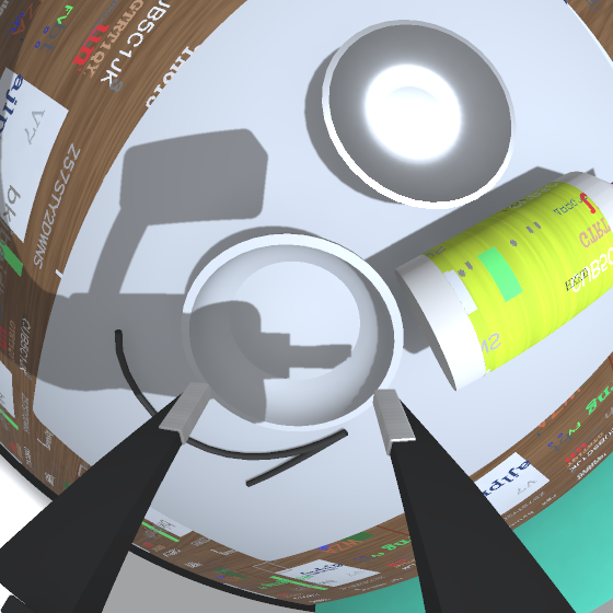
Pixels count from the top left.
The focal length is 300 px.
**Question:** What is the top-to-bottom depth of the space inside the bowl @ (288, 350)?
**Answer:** 3 cm

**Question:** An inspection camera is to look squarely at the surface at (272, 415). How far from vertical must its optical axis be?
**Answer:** 82 degrees

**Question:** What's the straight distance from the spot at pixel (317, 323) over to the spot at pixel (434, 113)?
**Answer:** 13 cm

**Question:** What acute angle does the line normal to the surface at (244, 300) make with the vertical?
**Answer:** 0 degrees

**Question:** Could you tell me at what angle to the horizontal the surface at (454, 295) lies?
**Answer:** 45 degrees

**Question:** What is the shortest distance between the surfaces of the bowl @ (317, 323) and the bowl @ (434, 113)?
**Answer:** 3 cm

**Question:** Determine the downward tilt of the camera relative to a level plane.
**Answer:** 68 degrees

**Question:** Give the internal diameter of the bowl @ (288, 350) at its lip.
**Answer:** 10 cm

